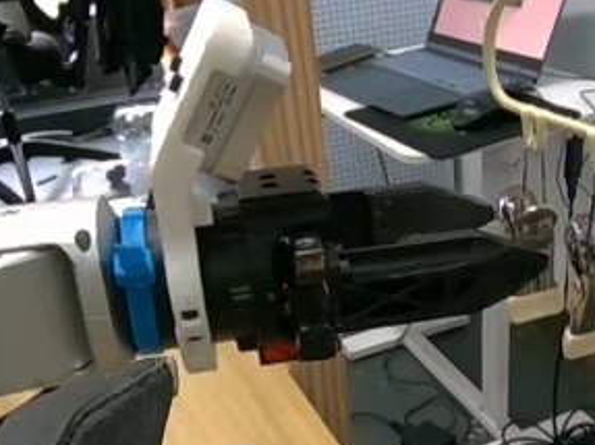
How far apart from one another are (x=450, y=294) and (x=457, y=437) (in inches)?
46.61

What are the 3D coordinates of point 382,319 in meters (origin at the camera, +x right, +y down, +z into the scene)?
(0.028, 0.032, 0.265)

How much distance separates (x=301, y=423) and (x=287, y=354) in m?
0.29

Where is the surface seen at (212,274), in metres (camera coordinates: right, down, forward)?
(-0.026, 0.017, 0.256)

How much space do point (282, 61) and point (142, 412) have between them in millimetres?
163

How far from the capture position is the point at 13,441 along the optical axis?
7.7 centimetres

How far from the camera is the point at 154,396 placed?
0.326ft

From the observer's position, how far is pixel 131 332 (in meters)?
0.27

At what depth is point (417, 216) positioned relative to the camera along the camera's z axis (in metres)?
0.28

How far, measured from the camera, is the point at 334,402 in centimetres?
65.2

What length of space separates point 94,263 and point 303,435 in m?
0.32

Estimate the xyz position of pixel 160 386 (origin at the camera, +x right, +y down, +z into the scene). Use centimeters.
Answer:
(-1.7, 2.1, 10.3)

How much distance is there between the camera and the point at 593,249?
0.24m

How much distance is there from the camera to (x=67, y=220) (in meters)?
0.26

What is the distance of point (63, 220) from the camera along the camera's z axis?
0.26 m

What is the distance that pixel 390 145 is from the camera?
3.759 ft
